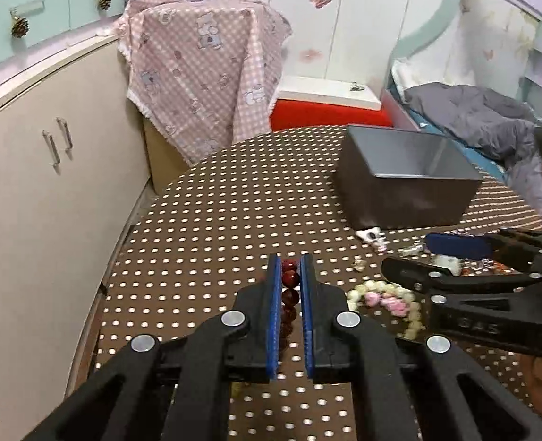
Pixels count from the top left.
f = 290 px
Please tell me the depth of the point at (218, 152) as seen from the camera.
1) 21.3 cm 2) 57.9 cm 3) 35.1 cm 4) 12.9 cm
3) 35.1 cm
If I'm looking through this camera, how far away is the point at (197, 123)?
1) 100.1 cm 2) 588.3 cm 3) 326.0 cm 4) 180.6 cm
1) 100.1 cm
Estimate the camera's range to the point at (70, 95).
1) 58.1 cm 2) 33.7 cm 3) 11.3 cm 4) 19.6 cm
1) 58.1 cm
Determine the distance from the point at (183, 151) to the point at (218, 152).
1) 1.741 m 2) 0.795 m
2) 0.795 m
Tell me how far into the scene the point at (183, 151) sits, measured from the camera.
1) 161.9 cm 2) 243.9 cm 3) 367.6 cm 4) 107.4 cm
4) 107.4 cm
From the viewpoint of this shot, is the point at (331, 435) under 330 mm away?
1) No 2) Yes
2) Yes
